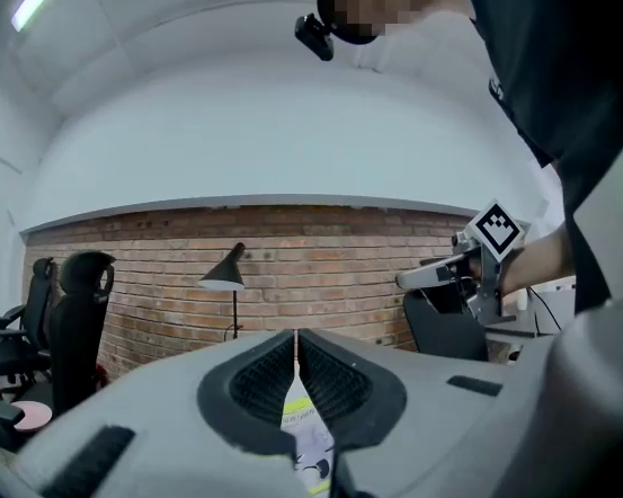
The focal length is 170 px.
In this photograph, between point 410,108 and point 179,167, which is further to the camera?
point 410,108

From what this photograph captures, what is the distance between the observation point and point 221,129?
0.698 m

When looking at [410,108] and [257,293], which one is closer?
[257,293]

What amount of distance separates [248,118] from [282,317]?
1.016 m

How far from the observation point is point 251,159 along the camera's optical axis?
2.230 ft

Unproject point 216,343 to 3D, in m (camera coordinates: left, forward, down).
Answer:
(0.408, 0.625, 0.420)

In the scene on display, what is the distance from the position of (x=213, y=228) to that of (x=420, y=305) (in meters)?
1.026

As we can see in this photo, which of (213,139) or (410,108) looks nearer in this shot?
(213,139)

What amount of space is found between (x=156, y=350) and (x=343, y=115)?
1.610 metres

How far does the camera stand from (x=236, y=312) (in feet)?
1.985

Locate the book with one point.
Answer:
(302, 407)

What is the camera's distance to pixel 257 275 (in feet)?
2.353

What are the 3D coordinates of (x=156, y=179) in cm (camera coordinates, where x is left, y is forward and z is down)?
(74.5, 59.4, -34.0)

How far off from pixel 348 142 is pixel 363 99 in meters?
0.494

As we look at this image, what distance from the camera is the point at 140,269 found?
24.58 inches

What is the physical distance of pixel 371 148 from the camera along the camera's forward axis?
2.605 feet

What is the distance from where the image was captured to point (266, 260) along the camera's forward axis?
2.413 feet

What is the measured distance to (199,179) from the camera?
0.625m
